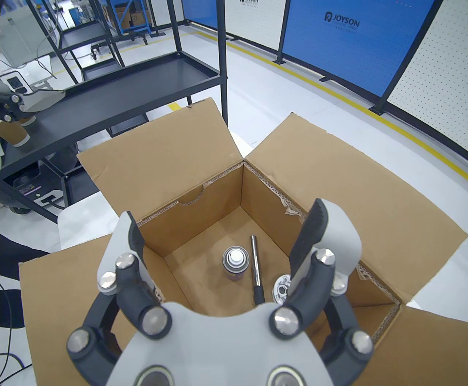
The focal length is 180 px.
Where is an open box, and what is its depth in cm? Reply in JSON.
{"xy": [204, 215], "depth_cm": 36.2}
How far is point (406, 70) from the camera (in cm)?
138.8
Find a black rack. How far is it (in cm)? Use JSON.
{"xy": [146, 84], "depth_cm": 60.5}
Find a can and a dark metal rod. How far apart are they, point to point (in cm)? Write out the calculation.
Can: at (234, 262), depth ≈ 29.0 cm
Dark metal rod: at (256, 268), depth ≈ 35.0 cm
Offset in the image plane ≈ 5.7 cm
Depth offset = 35.0 − 29.0 = 6.0 cm
Distance = √(offset in the image plane² + depth offset²) = √(5.7² + 6.0²) = 8.3 cm
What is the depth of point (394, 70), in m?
1.425
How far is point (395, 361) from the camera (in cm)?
15.6
